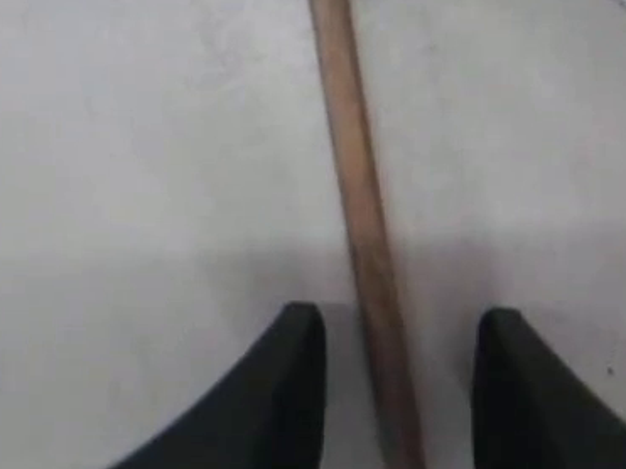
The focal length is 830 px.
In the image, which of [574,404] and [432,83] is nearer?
[574,404]

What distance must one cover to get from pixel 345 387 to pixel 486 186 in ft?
0.116

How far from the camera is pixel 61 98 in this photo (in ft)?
0.401

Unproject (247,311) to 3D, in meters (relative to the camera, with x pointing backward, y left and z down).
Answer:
(-0.123, 0.009, 0.011)

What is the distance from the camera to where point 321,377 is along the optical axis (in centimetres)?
11.1

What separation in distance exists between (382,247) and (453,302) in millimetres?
13

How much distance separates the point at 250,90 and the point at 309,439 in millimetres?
49

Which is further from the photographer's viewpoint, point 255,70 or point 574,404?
point 255,70

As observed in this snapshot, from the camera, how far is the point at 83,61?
0.121 m

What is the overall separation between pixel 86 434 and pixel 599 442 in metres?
0.076

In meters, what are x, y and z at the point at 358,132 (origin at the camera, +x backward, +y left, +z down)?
(-0.118, -0.006, -0.015)

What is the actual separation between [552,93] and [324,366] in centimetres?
5.0

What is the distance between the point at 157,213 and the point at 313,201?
2.2 cm

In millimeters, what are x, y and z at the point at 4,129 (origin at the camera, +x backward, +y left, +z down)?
(-123, 44, -15)

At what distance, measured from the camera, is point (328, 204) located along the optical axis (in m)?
0.120

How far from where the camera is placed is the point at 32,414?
5.00 inches

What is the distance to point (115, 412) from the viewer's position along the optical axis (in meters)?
0.126

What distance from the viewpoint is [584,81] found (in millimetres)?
115

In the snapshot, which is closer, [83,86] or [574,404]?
[574,404]

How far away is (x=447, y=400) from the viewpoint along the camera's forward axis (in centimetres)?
12.1

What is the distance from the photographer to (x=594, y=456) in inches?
3.08
